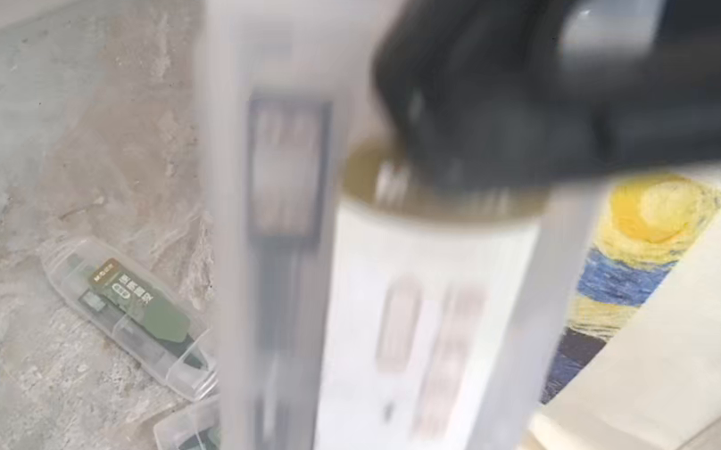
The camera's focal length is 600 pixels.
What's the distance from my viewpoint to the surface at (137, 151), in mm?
Roughly 432 mm.
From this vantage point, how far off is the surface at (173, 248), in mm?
The depth is 391 mm.
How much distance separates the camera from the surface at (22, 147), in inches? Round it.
The camera is 16 in from the surface at (22, 147).
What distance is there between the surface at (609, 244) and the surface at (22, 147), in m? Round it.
approx 0.38 m
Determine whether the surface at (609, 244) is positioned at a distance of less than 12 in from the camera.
yes
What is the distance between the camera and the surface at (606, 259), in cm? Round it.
The depth is 23 cm.
